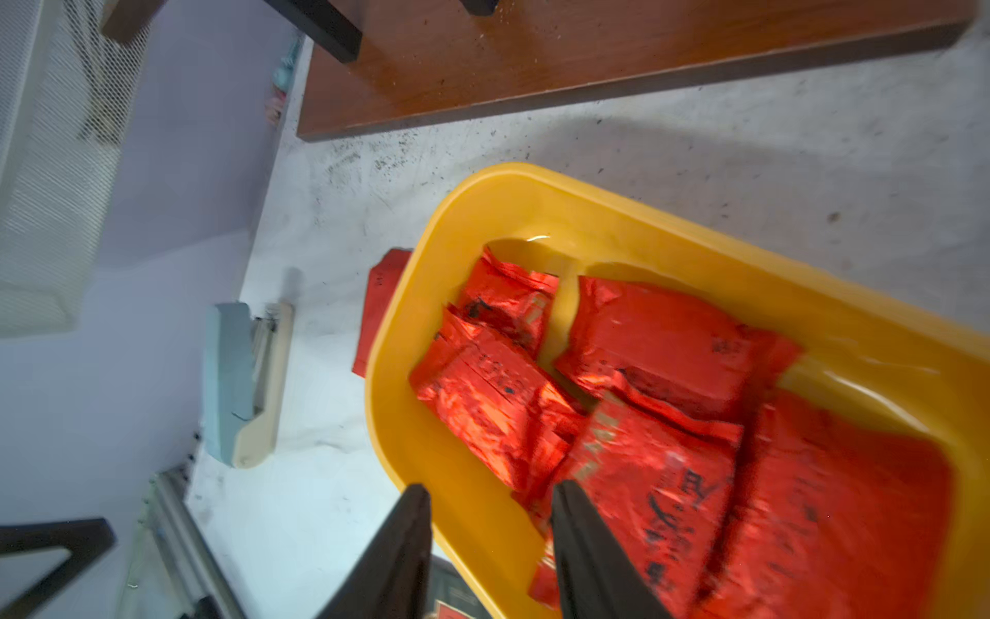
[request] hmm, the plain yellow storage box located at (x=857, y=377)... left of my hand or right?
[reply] I'd say right.
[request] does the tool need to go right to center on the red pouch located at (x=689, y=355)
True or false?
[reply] true
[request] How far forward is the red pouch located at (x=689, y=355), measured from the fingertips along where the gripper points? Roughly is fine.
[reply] 6 centimeters ahead.
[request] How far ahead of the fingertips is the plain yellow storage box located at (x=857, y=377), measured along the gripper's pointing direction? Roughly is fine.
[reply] Still 5 centimeters.
